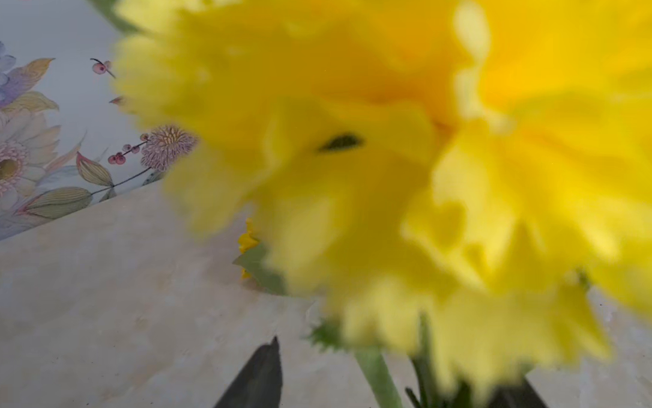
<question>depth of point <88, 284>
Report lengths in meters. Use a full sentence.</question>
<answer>Point <88, 284> has a depth from the camera of 0.460 meters.</answer>
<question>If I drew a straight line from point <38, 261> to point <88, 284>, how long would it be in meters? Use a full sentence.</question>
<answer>Taking depth into account, point <38, 261> and point <88, 284> are 0.065 meters apart.</answer>
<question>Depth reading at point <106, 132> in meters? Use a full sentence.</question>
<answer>Point <106, 132> lies at roughly 0.531 meters from the camera.</answer>
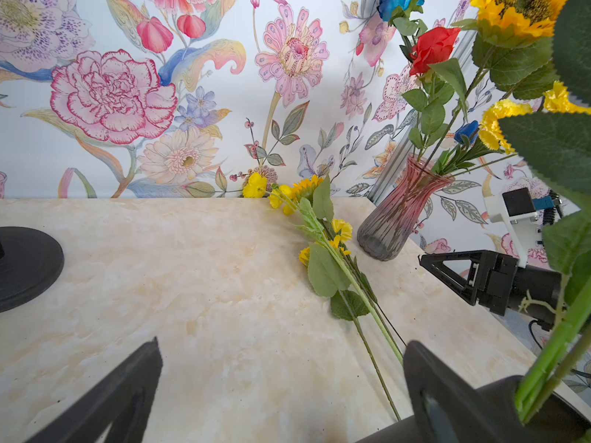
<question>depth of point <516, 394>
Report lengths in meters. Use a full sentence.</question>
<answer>Point <516, 394> has a depth from the camera of 0.146 meters.</answer>
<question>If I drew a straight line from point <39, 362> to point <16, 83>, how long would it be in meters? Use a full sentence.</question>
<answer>Taking depth into account, point <39, 362> and point <16, 83> are 0.313 meters apart.</answer>
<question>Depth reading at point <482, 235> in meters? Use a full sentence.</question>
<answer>Point <482, 235> lies at roughly 0.684 meters from the camera.</answer>
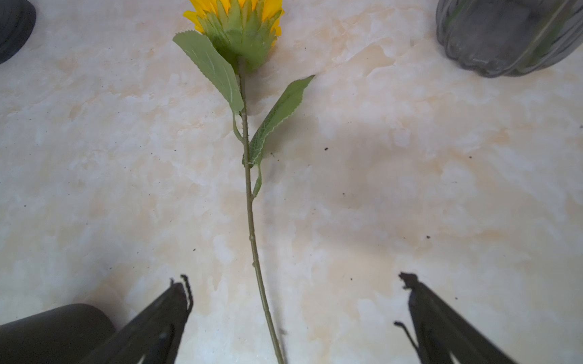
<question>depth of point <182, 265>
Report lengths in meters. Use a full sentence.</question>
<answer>Point <182, 265> has a depth from the camera of 0.207 meters.</answer>
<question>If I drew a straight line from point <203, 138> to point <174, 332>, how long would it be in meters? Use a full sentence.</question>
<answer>Taking depth into account, point <203, 138> and point <174, 332> are 0.174 meters apart.</answer>
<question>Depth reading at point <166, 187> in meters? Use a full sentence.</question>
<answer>Point <166, 187> lies at roughly 0.227 meters from the camera.</answer>
